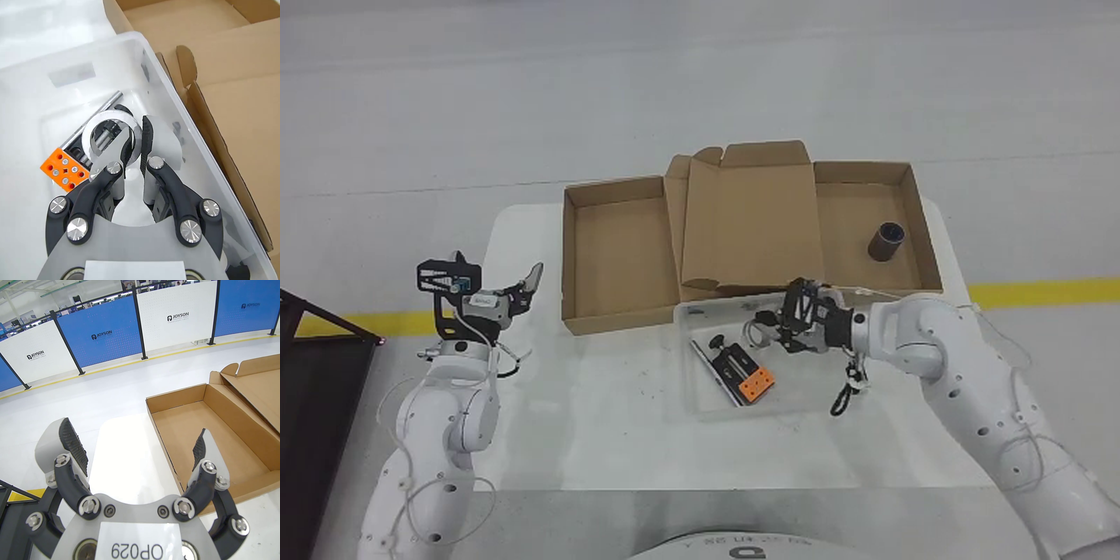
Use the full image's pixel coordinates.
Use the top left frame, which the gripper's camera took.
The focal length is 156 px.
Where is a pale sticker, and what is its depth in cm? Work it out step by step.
Pixel: (71, 73)
Endpoints: (51, 80), (93, 68)
Apparent span = √((93 − 51)² + (80 − 68)²) = 44 px
Actual span ≈ 5.9 cm
Distance from the camera = focal length × actual span ÷ apparent span = 156 × 5.9 ÷ 44 = 20.9 cm
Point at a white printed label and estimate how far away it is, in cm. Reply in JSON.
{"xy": [133, 278], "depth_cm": 4.7}
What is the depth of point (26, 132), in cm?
22.5
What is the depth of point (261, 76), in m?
0.231
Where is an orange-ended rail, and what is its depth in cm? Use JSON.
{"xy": [63, 170], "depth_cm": 18.1}
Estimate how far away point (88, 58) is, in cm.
20.4
